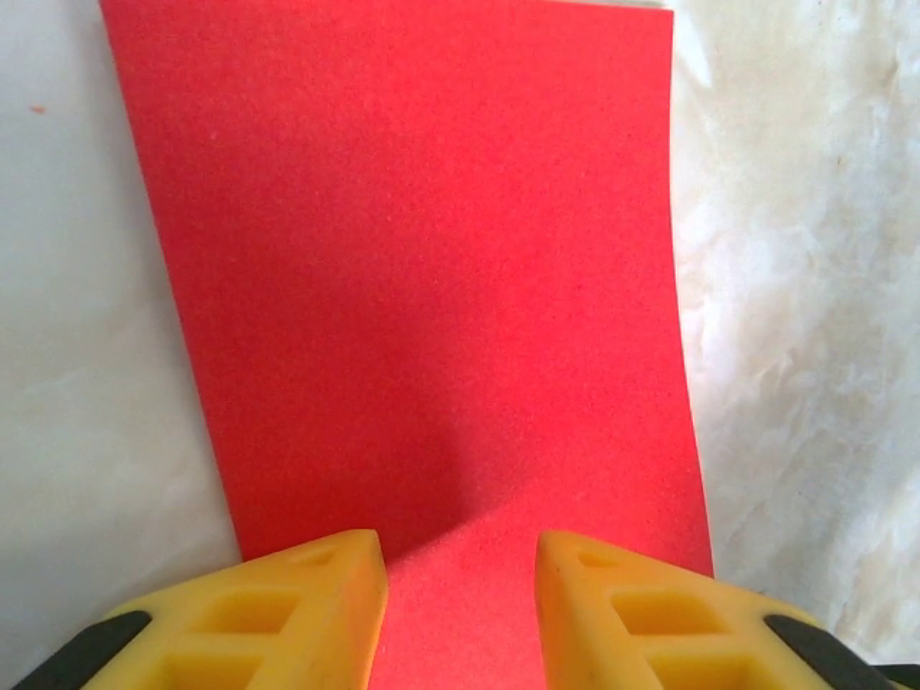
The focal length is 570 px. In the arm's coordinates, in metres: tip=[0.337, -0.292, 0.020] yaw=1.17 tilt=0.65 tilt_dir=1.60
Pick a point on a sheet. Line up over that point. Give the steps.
Sheet: at (417, 286)
Where the gripper would land: (437, 541)
Offset right in the image ≈ -0.003 m
Offset up in the image ≈ 0.045 m
Image right, in the arm's axes = (cos(yaw), sin(yaw)) = (cos(1.17), sin(1.17)) = (0.390, 0.921)
Image up, in the arm's axes = (-sin(yaw), cos(yaw)) = (-0.921, 0.390)
Move = offset right × image right + offset up × image up = -0.003 × (0.390, 0.921) + 0.045 × (-0.921, 0.390) = (-0.043, 0.015) m
Target = tip + move = (0.337, -0.292) + (-0.043, 0.015) = (0.294, -0.277) m
Length of the move = √((-0.043)² + 0.015²) = 0.046 m
Lined up already (within 0.02 m)? 0.046 ≥ 0.02, so no
